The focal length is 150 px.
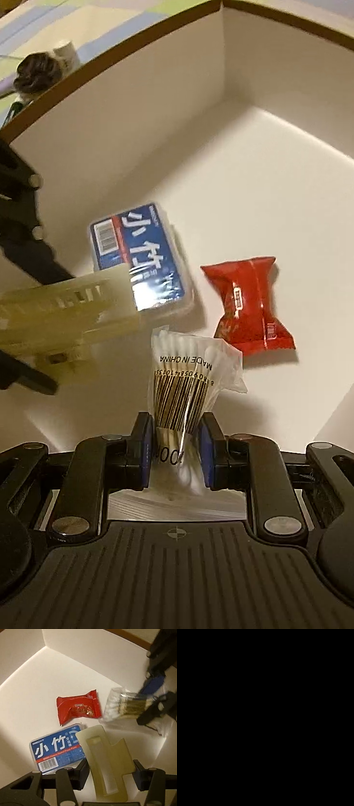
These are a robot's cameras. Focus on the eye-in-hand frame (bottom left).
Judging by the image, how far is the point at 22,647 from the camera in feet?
0.884

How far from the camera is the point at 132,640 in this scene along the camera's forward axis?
178mm

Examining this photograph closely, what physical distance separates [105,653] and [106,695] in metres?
0.076

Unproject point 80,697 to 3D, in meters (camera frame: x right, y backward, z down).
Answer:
(-0.012, -0.231, -0.031)

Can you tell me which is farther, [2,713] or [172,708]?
[2,713]

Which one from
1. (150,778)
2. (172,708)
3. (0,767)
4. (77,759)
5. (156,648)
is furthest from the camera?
(0,767)

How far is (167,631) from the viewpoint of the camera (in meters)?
0.126

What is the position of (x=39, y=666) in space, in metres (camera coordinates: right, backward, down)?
(-0.108, -0.295, -0.110)

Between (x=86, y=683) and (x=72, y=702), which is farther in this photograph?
(x=86, y=683)

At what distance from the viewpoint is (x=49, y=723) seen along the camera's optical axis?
244 mm

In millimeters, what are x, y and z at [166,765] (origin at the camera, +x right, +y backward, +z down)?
(100, -166, 63)

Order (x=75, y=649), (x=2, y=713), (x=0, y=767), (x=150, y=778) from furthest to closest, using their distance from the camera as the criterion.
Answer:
(x=75, y=649) > (x=2, y=713) > (x=0, y=767) > (x=150, y=778)

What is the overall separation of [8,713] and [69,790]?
0.230 m

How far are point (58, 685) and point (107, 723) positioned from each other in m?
0.118

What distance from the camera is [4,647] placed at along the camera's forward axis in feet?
0.750

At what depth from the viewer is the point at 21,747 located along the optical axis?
22.6 cm

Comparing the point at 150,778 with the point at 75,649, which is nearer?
the point at 150,778

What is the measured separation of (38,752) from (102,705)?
0.442 ft

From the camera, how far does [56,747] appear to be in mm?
196

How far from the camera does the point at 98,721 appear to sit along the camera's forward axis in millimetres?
245

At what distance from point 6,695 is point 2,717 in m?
0.049

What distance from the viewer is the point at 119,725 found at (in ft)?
0.796

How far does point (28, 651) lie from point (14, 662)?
4.1 centimetres
